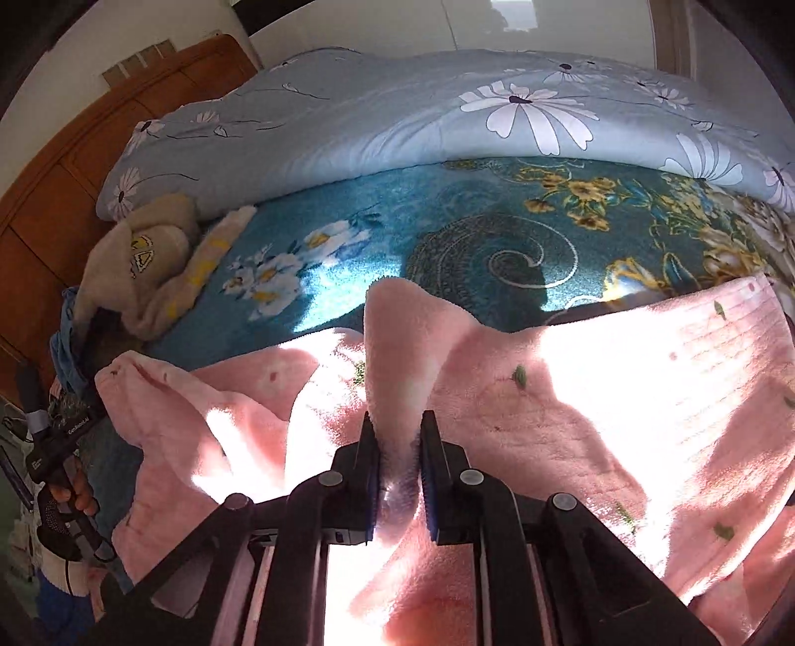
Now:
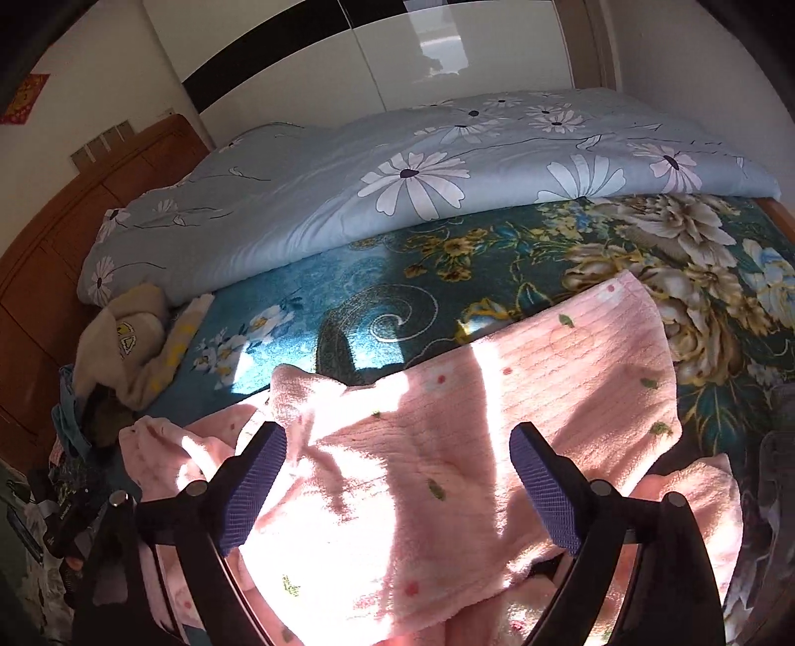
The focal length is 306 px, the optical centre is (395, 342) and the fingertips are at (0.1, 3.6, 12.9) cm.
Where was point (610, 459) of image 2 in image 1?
[765, 483]
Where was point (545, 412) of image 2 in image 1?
[709, 415]
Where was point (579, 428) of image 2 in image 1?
[736, 441]
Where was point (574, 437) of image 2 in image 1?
[733, 451]
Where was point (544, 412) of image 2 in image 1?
[708, 414]
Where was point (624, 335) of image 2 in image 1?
[765, 343]
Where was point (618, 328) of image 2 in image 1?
[760, 333]
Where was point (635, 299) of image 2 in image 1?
[773, 307]
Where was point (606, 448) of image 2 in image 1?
[763, 470]
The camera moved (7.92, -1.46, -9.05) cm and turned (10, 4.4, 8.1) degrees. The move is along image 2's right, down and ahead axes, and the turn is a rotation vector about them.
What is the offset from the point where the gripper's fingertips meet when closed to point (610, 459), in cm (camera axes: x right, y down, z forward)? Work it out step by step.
Match in image 1: (765, 483)
Lens distortion: too large to triangulate
Estimated depth ≈ 14.5 cm
Right of the camera ≈ 13.3 cm
Down from the camera ≈ 7.2 cm
From the fingertips = (right, down, depth) - fingertips = (13.3, 7.2, 14.5) - (0.1, 3.6, 12.9) = (13.2, 3.6, 1.6) cm
Between the fingers? no
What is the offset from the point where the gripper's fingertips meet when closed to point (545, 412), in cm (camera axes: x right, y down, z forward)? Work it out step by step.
Match in image 1: (709, 415)
Lens distortion: too large to triangulate
Estimated depth ≈ 20.6 cm
Right of the camera ≈ 11.2 cm
Down from the camera ≈ 5.3 cm
From the fingertips = (right, down, depth) - fingertips = (11.2, 5.3, 20.6) - (0.1, 3.6, 12.9) = (11.1, 1.7, 7.7) cm
Between the fingers? no
